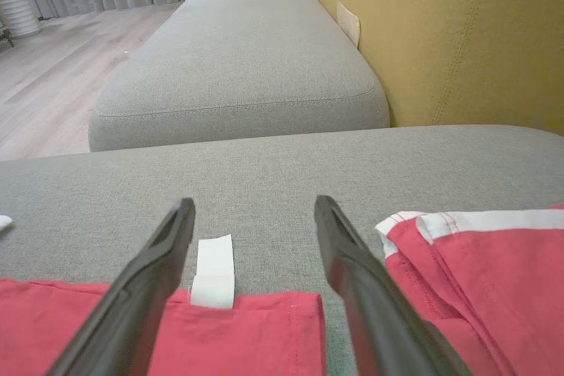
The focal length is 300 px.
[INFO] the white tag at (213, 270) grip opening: 26 mm
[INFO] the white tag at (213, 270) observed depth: 202 mm
